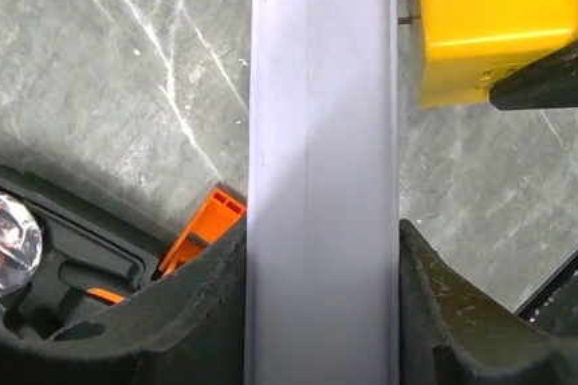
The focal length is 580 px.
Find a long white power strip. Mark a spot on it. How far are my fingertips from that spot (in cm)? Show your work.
Where the fingertips would meet: at (331, 227), depth: about 14.9 cm
Long white power strip: at (322, 232), depth: about 10.9 cm
Forward = object depth - fingertip depth = 10.9 - 14.9 = -4.0 cm
Right of the fingertips: about 0.0 cm
Down from the fingertips: about -0.4 cm
Straight-line distance = sqrt(forward^2 + right^2 + down^2) = sqrt((-4.0)^2 + 0.0^2 + (-0.4)^2) = 4.0 cm
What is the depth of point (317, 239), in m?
0.109
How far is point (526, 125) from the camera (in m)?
0.307
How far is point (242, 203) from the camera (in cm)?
29.5
